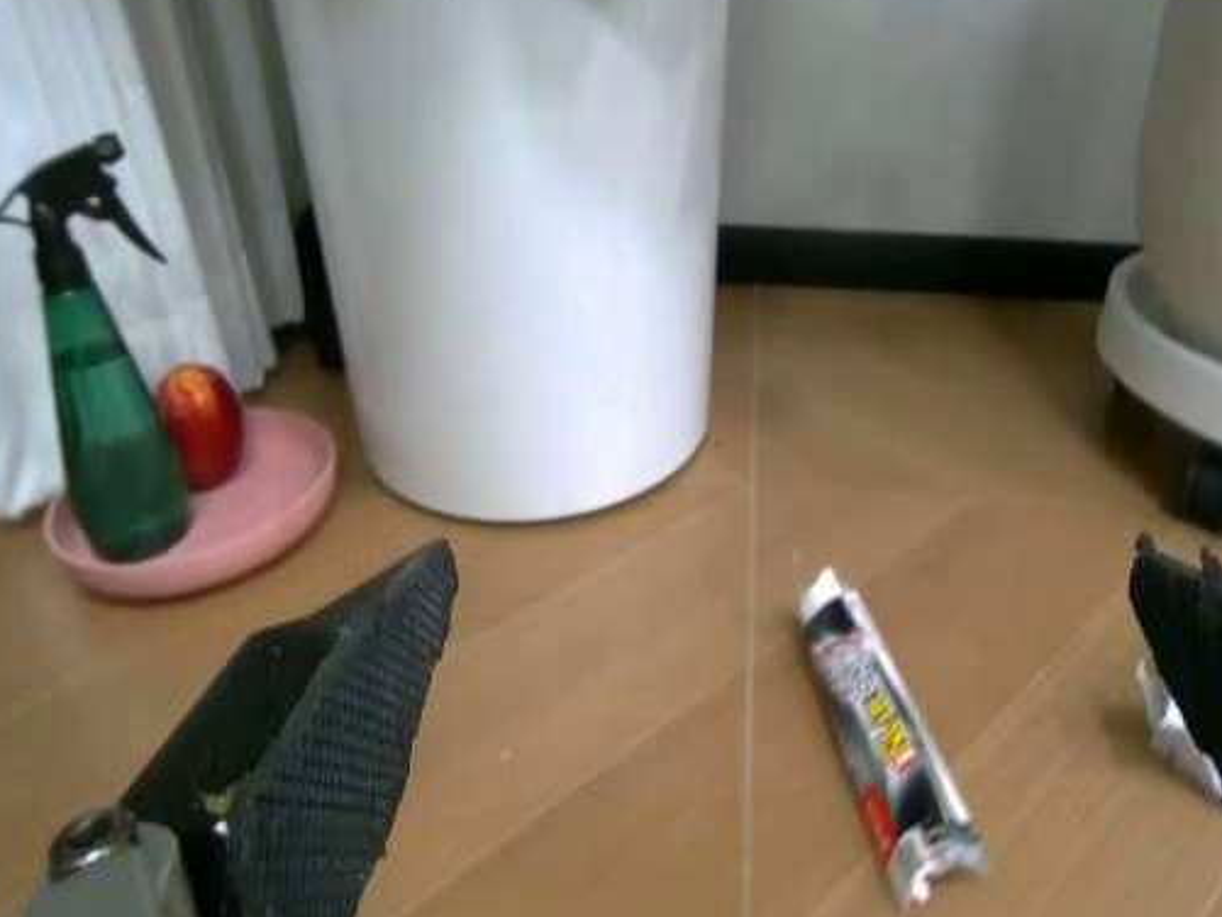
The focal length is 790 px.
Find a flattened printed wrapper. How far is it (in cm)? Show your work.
Pixel: (889, 740)
Endpoints: (837, 749), (924, 717)
Apparent size = √((924 - 837)² + (749 - 717)²) = 93 px
Physical size ≈ 5.5 cm
Depth = focal length × physical size / apparent size = 790 × 5.5 / 93 = 46.7 cm
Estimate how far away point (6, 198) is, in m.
0.590
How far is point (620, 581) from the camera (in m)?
0.620
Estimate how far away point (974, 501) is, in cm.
71.3
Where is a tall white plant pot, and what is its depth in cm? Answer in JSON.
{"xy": [508, 206], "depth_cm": 55.8}
